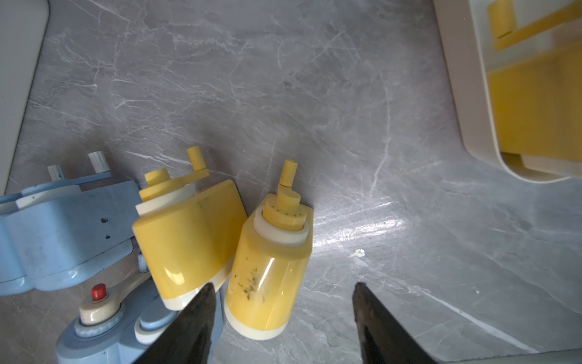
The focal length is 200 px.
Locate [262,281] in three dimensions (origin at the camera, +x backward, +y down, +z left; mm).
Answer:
(-115, 55, 12)

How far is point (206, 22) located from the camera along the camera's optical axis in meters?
0.177

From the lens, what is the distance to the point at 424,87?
159mm

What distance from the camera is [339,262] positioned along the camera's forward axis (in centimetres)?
19.8

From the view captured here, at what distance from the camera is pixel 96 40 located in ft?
0.646

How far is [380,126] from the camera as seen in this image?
169mm

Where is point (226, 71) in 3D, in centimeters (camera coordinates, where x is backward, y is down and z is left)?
(-18.2, -8.8, 5.2)

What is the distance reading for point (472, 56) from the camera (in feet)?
0.401

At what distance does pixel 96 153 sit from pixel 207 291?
7.97 inches

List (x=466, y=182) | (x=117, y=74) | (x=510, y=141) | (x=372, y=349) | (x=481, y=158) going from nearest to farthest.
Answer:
1. (x=372, y=349)
2. (x=510, y=141)
3. (x=481, y=158)
4. (x=466, y=182)
5. (x=117, y=74)

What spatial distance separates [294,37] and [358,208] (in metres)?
0.147

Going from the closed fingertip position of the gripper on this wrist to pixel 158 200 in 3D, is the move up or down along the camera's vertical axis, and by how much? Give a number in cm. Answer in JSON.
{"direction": "up", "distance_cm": 3.7}

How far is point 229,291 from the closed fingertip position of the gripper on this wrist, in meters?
0.053

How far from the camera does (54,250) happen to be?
0.490ft

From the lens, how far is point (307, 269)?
0.205m

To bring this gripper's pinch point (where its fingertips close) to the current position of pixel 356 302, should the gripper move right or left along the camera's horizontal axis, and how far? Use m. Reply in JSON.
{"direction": "right", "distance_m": 0.032}

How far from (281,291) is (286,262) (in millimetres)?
18

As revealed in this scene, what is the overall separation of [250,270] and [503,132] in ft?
0.565

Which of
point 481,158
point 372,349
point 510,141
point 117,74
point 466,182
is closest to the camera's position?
point 372,349

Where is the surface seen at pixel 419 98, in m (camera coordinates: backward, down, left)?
(-0.160, -0.058, -0.107)

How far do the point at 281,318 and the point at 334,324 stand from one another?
0.119m

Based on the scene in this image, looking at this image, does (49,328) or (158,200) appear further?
(49,328)

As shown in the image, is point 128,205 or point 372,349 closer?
point 372,349

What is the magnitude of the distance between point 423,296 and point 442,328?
0.119ft

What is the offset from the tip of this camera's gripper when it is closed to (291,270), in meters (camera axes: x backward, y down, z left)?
(-0.020, -0.002, -0.003)

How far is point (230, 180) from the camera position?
19.5cm
